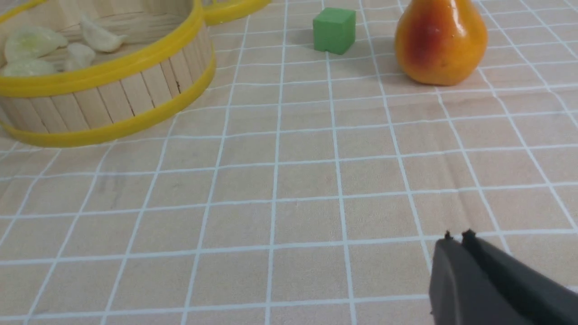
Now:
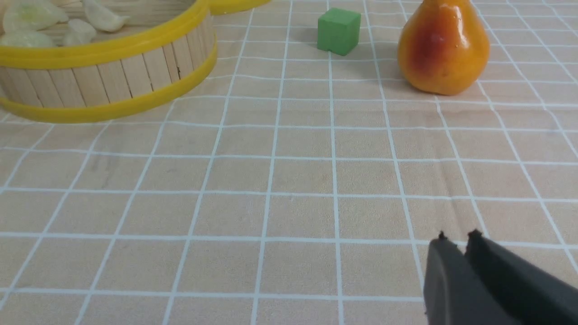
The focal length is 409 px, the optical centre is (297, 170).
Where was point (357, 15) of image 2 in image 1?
[352, 12]
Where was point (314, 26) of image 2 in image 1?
[310, 27]
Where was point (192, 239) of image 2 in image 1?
[201, 252]
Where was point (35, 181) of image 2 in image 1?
[47, 207]
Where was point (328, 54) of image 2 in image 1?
[326, 54]
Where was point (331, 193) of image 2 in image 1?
[336, 195]
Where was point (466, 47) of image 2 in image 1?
[462, 35]
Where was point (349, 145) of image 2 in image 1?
[351, 144]
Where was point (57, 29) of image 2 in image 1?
[57, 54]
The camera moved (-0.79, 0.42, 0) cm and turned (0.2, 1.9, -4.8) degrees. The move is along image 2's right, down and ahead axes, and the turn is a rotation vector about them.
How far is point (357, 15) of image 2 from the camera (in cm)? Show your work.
Match in image 1: (352, 12)
Lens distortion: small
Without the rotation = (352, 12) rotated by (-0.2, -1.9, 4.8) degrees = (351, 19)
Disparity in x = 351 - 357 = -6 px, too small to triangulate
Estimated depth ≈ 43.5 cm
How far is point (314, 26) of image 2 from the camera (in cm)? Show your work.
Match in image 1: (310, 27)
Lens distortion: small
Without the rotation = (310, 27) rotated by (-0.2, -1.9, 4.8) degrees = (308, 30)
Disparity in x = 308 - 314 = -6 px, too small to triangulate
Estimated depth ≈ 50.0 cm
